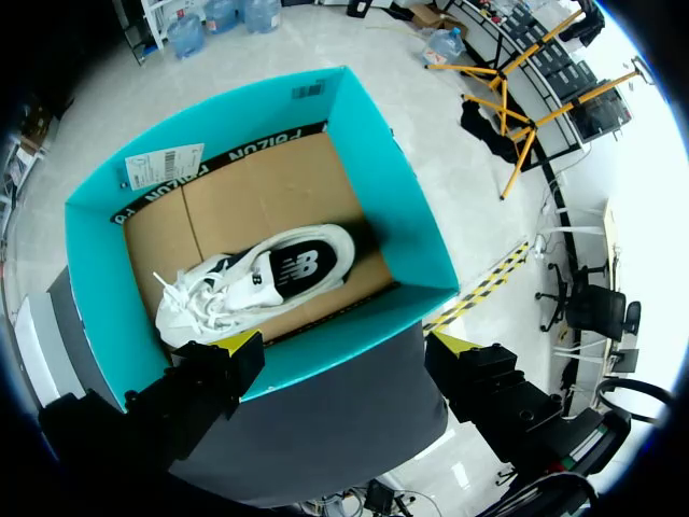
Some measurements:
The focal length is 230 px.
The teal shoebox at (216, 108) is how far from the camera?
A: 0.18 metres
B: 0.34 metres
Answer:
A
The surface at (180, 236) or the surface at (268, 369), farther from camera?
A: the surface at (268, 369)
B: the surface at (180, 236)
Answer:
B
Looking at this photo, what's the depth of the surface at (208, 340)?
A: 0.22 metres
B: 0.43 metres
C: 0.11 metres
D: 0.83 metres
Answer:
A
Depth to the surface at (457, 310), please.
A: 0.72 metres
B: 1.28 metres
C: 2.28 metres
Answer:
B
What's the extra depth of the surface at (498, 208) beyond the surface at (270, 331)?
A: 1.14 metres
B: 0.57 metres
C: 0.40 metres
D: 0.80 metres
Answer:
A
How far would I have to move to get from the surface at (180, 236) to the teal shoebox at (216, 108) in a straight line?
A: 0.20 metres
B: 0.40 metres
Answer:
A
